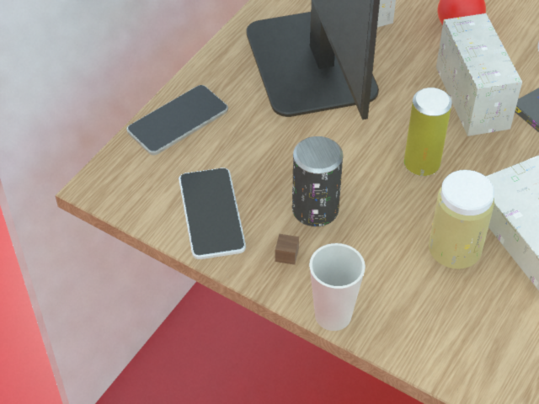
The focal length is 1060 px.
**which is nearer, the monitor near (311, 60) or the cup near (335, 272)
Answer in a sentence.**
Between the monitor near (311, 60) and the cup near (335, 272), the lens is nearest to the cup.

**Not the pixel distance, the real one: how far is the monitor near (311, 60) from the spot at (112, 312) (metres)? Answer in a sentence.**
Measured point to point, the monitor near (311, 60) and the spot at (112, 312) are 0.7 metres apart.

**Verify: the spot at (112, 312) has smaller depth from the camera than the phone near (211, 214).**
No

